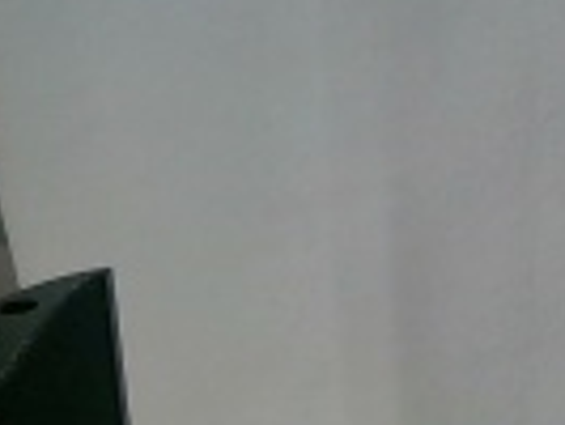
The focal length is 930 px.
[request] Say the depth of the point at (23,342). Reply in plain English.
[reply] I'd estimate 3.3 inches.
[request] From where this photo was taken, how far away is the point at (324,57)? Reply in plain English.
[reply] Estimated at 8.6 inches.
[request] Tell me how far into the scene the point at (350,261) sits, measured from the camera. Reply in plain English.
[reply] I'd say 9.1 inches.
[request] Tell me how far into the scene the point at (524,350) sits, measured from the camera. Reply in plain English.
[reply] 9.2 inches from the camera.
